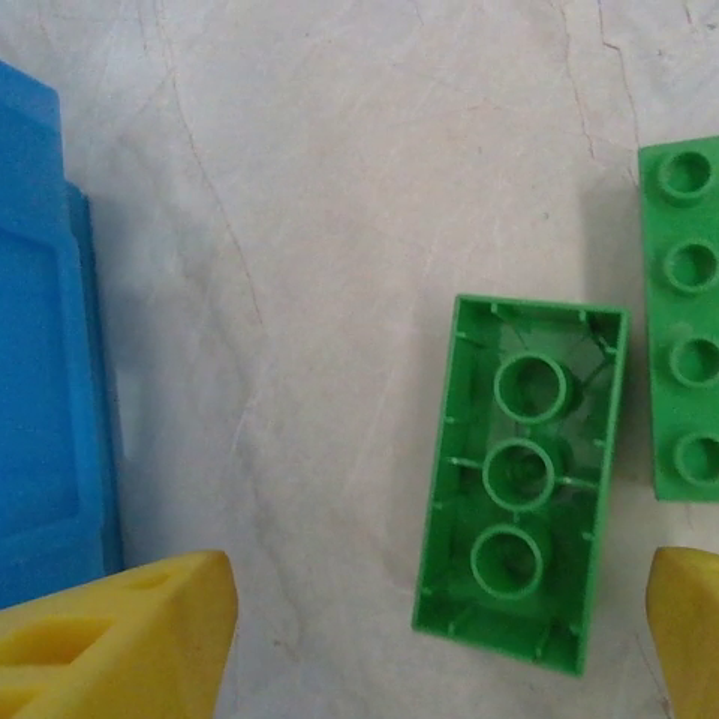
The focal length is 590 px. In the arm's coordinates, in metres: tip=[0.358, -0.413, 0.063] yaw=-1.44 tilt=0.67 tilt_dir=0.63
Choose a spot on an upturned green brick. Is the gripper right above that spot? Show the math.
Upturned green brick: at (520, 480)
Going straight down, the gripper lands at: (469, 563)
Offset right in the image ≈ 0.008 m
Offset up in the image ≈ 0.015 m
Image right, in the arm's axes = (cos(yaw), sin(yaw)) = (cos(-1.44), sin(-1.44)) = (0.130, -0.991)
Image up, in the arm's axes = (-sin(yaw), cos(yaw)) = (0.991, 0.130)
Move = offset right * image right + offset up * image up = 0.008 * (0.130, -0.991) + 0.015 * (0.991, 0.130) = (0.016, -0.006) m
New position = tip + move = (0.358, -0.413) + (0.016, -0.006) = (0.374, -0.419) m
Length of the move = sqrt(0.016^2 + (-0.006)^2) = 0.017 m
Lined up (within 0.02 m)? 0.017 < 0.02, so yes
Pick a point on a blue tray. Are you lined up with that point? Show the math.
Blue tray: at (24, 403)
Going straight down, the gripper lands at: (469, 563)
Offset right in the image ≈ -0.096 m
Offset up in the image ≈ 0.031 m
Image right, in the arm's axes = (cos(yaw), sin(yaw)) = (cos(-1.44), sin(-1.44)) = (0.130, -0.991)
Image up, in the arm's axes = (-sin(yaw), cos(yaw)) = (0.991, 0.130)
Move = offset right * image right + offset up * image up = -0.096 * (0.130, -0.991) + 0.031 * (0.991, 0.130) = (0.018, 0.099) m
New position = tip + move = (0.358, -0.413) + (0.018, 0.099) = (0.376, -0.314) m
Length of the move = sqrt(0.018^2 + 0.099^2) = 0.101 m
Lined up (within 0.02 m)? 0.101 >= 0.02, so no
